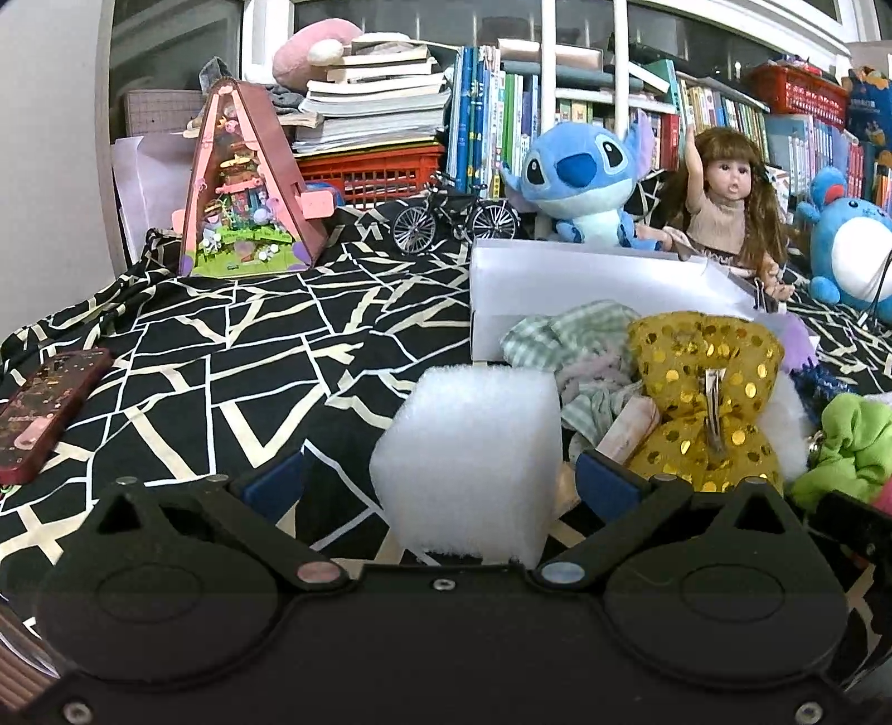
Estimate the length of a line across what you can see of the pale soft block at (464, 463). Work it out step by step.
Physical span ≈ 7.4 cm
Edges: (452, 553), (479, 366)
Span in pixels = sqrt((479 - 452)^2 + (553 - 366)^2) = 189 px
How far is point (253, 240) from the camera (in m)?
0.455
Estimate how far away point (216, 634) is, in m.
0.039
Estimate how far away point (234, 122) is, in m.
0.384
